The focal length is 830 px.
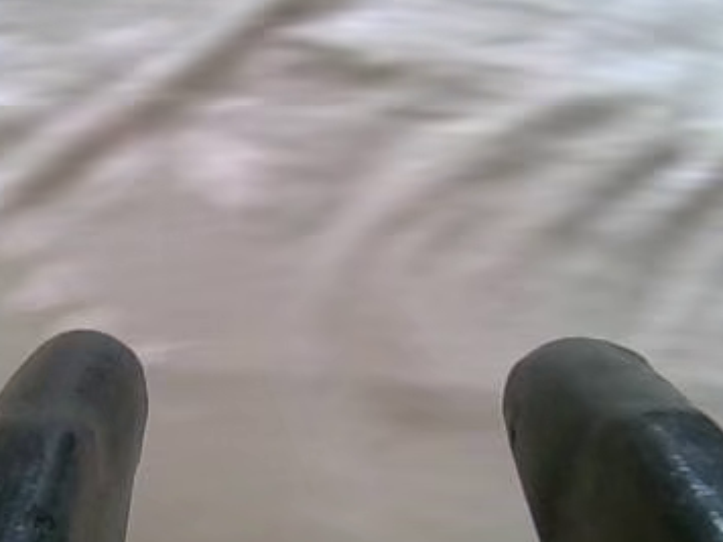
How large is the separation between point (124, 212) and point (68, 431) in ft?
0.873

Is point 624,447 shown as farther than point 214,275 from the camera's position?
No

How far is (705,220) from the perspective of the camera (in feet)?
1.263

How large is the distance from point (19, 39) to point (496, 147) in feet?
0.691

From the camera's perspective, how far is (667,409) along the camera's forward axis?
3.11 inches

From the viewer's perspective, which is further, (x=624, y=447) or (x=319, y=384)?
(x=319, y=384)

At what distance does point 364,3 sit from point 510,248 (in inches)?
5.26

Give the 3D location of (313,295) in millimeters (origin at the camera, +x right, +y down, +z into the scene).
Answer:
(-20, 10, 331)

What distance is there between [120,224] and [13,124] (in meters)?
0.062

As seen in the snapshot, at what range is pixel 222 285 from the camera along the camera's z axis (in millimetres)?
323

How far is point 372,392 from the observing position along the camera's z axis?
0.321 m

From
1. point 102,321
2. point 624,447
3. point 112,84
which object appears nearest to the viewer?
point 624,447

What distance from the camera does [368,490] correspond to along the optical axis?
30.6 centimetres

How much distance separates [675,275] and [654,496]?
32.1 centimetres

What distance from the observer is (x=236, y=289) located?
32.4 cm

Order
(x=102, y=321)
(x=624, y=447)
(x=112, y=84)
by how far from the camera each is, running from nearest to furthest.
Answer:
(x=624, y=447) → (x=102, y=321) → (x=112, y=84)

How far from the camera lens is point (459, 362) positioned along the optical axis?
33.4 cm

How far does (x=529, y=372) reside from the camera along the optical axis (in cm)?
10.4

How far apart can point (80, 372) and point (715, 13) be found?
42.9 centimetres

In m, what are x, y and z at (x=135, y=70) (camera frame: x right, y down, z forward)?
(-0.097, -0.086, 0.350)

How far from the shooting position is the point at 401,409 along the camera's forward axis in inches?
12.65

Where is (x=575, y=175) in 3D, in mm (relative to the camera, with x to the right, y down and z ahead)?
(93, -41, 379)
